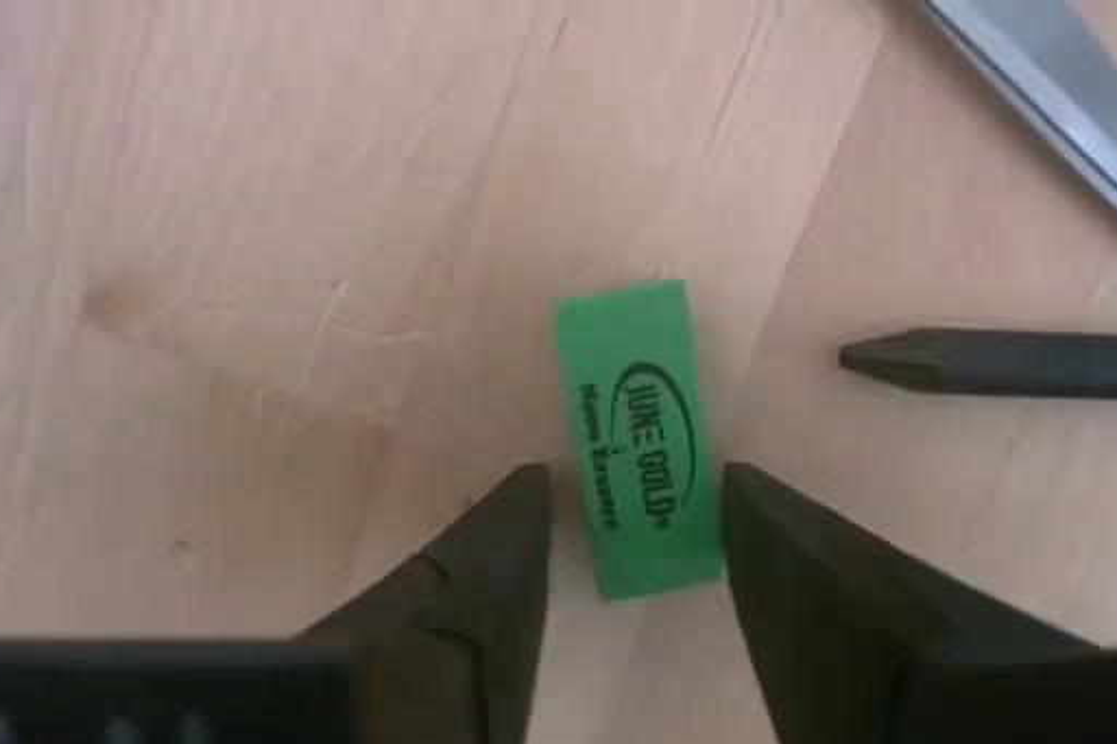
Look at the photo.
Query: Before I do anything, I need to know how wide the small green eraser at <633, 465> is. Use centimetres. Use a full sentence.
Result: Width-wise, the small green eraser at <633, 465> comes in at 2cm.
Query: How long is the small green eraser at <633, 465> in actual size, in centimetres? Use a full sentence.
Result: Lengthwise, the small green eraser at <633, 465> comes in at around 4cm.
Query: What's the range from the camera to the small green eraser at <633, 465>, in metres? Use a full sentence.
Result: Seen from the camera, the small green eraser at <633, 465> lies at a depth of 0.10m.
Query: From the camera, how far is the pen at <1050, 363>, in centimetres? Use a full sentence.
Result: Looking through the camera, the pen at <1050, 363> is about 10cm away.
